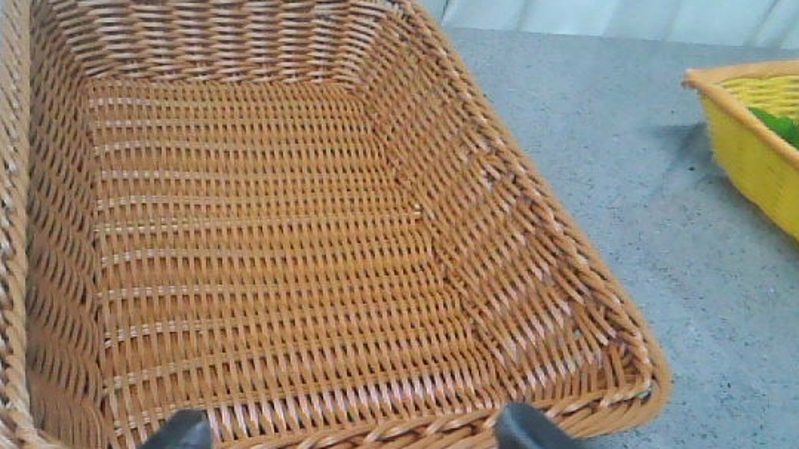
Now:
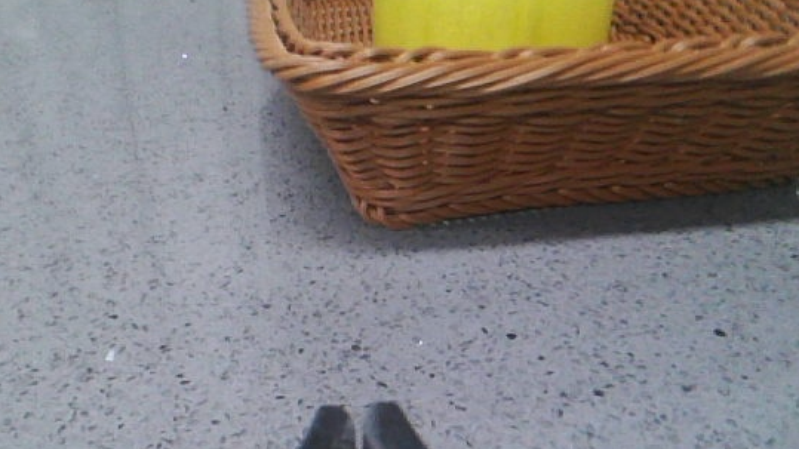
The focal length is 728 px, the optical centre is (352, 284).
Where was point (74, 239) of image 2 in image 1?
out of view
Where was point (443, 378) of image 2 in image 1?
out of view
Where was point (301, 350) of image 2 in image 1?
out of view
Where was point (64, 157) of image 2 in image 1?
out of view
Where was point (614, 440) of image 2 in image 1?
out of view
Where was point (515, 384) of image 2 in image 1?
out of view
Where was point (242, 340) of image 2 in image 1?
out of view
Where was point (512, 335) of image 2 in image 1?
out of view
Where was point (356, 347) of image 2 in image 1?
out of view
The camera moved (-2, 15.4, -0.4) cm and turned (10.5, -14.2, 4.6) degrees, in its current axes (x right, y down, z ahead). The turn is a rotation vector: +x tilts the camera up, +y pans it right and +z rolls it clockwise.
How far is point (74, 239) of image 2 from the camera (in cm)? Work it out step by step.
Same point in image 1: out of view, so can't triangulate
Estimated depth ~ 26.0 cm
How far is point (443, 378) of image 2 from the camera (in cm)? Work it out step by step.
Same point in image 1: out of view, so can't triangulate
Estimated depth ~ 19.8 cm
